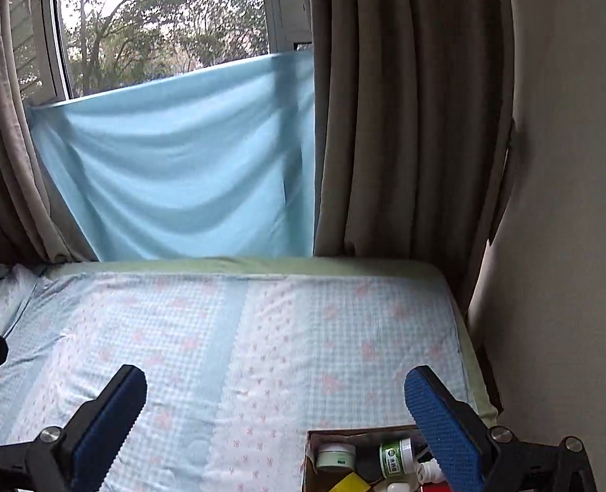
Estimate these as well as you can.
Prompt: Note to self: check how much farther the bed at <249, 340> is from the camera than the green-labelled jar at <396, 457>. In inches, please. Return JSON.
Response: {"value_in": 12.5}

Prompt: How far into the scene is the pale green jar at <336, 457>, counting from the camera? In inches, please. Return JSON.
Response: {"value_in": 16.5}

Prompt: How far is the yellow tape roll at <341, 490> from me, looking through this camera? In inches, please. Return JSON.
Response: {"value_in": 13.8}

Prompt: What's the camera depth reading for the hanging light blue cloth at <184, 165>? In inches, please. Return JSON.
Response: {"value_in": 41.2}

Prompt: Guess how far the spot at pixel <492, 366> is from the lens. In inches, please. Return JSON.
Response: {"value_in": 30.4}

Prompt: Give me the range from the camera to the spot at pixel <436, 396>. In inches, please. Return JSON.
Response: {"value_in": 3.5}

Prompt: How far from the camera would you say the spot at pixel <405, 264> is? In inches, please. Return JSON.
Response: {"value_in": 36.9}

